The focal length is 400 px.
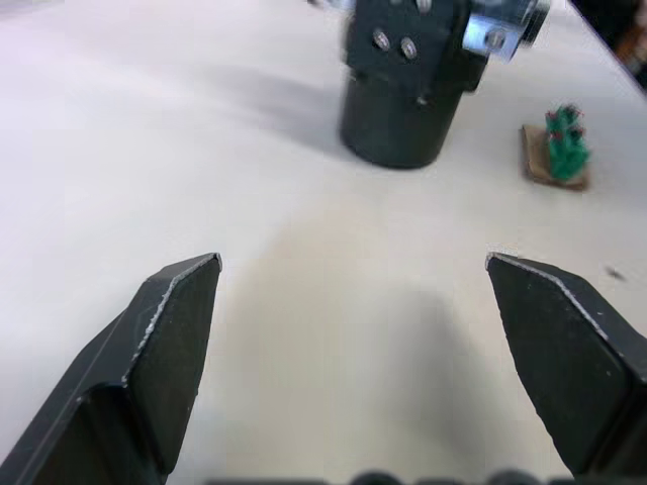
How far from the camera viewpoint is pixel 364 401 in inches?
3.64

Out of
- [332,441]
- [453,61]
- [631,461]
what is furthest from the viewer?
[453,61]

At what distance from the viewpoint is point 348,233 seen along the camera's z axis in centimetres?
13.2

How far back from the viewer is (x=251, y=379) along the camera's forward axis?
0.294 ft

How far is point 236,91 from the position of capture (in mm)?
187

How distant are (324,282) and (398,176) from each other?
6.5cm

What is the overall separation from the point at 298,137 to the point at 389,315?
0.294 ft

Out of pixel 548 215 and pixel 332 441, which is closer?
pixel 332 441

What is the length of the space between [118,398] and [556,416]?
0.075 m

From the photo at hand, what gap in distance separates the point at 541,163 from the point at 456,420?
135 mm

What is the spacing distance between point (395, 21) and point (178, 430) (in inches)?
5.01

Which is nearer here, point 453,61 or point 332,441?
point 332,441

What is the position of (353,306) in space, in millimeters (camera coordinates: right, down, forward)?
(8, 19, 111)

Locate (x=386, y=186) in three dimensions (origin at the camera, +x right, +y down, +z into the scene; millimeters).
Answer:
(24, -19, 155)

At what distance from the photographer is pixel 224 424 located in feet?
0.267

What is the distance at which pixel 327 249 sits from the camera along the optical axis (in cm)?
12.5

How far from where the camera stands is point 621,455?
0.201ft

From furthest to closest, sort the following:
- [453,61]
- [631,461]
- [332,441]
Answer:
[453,61] > [332,441] > [631,461]

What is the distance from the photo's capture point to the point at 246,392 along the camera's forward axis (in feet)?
0.287

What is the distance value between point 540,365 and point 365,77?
110mm

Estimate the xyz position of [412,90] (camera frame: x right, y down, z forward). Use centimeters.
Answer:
(3.1, -5.1, 14.0)

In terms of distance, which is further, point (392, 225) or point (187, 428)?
point (392, 225)

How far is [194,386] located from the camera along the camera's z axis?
0.083m
